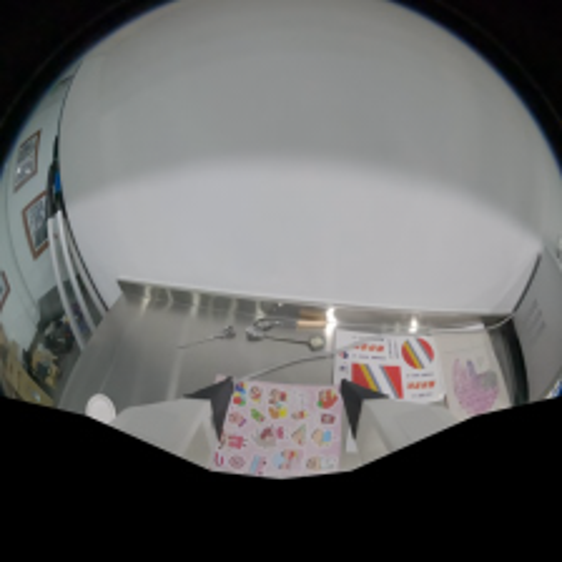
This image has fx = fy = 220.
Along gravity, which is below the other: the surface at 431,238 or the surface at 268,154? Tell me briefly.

The one that's lower is the surface at 431,238.

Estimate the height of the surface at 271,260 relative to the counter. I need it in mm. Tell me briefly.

Relative to the counter, the height of the surface at 271,260 is 127 mm.

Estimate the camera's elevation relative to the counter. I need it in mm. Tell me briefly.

The lens's height over the counter is 343 mm.

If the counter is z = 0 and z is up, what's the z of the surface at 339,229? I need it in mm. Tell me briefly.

Relative to the counter, the height of the surface at 339,229 is 195 mm.

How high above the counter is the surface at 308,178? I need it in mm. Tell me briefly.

Relative to the counter, the height of the surface at 308,178 is 273 mm.

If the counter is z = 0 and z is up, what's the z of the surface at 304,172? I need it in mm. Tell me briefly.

Relative to the counter, the height of the surface at 304,172 is 282 mm.

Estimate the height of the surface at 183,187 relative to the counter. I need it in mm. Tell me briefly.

The surface at 183,187 is 265 mm above the counter.

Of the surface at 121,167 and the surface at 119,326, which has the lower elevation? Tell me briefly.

Of the surface at 121,167 and the surface at 119,326, the surface at 119,326 is lower.

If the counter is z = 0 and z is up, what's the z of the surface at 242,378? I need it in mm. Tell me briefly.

Relative to the counter, the height of the surface at 242,378 is 0 mm.

